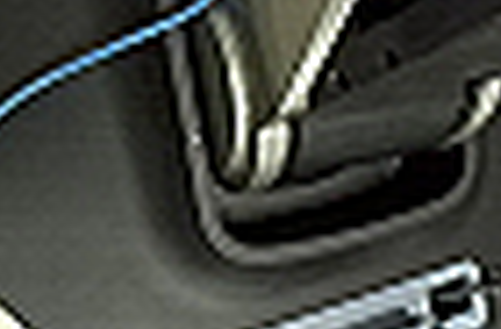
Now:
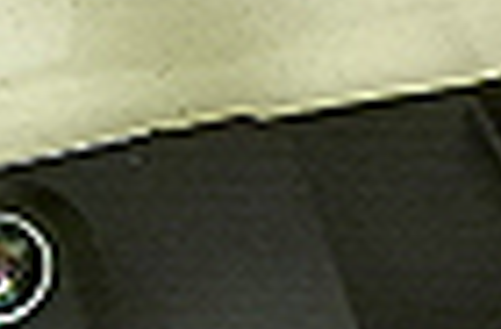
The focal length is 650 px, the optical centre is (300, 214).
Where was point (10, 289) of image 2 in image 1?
out of view
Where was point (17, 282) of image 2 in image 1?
out of view
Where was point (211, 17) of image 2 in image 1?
out of view
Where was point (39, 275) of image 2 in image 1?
out of view
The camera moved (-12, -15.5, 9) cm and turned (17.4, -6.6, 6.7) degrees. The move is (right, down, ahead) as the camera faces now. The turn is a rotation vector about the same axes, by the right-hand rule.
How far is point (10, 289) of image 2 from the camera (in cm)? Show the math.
Match in image 1: out of view, so can't triangulate
Depth ≈ 30.5 cm
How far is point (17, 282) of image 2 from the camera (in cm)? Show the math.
Match in image 1: out of view, so can't triangulate
Depth ≈ 30.7 cm
